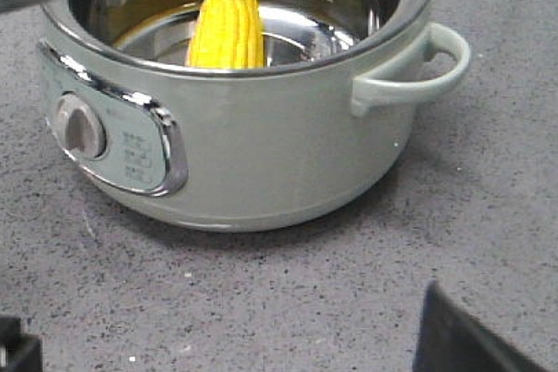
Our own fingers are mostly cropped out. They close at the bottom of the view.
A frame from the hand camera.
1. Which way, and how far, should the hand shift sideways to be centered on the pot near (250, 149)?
Probably 16 mm right.
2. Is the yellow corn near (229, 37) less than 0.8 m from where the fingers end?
yes
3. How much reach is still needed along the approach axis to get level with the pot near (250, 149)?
Roughly 242 mm ahead of the tips.
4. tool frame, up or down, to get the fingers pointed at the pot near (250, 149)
You'd move down.
